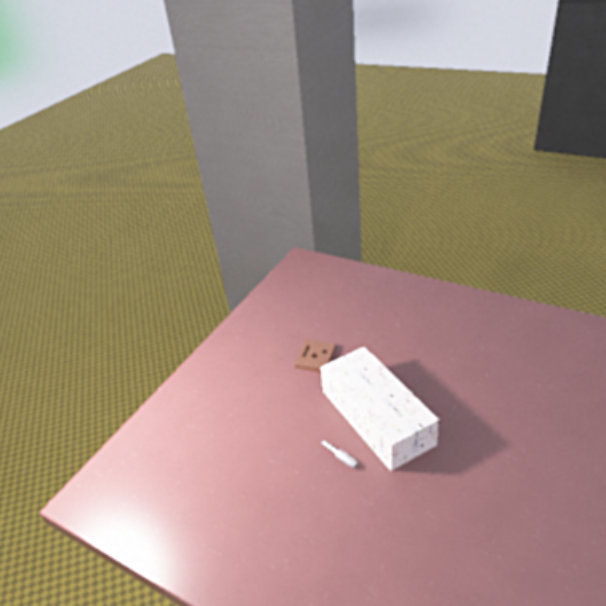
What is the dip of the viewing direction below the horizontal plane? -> 38 deg
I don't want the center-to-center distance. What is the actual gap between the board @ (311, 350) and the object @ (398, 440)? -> 3.3 cm
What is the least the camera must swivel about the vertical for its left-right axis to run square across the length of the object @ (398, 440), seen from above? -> 26 deg
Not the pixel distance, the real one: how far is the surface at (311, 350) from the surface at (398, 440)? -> 26.9 cm
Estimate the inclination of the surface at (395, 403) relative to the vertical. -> 90 deg
